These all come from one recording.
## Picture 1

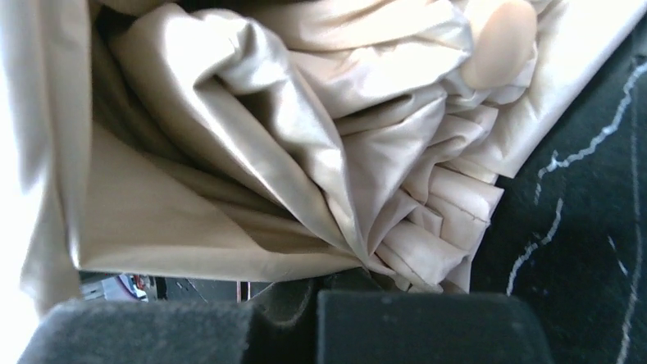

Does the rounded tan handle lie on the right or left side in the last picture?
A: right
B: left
A
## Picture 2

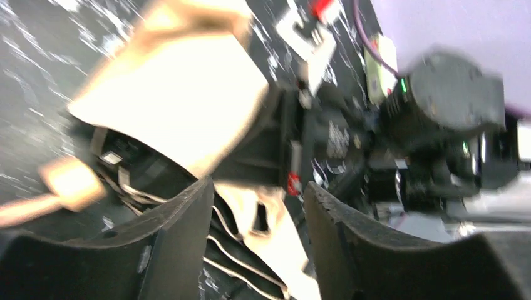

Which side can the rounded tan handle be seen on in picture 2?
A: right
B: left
B
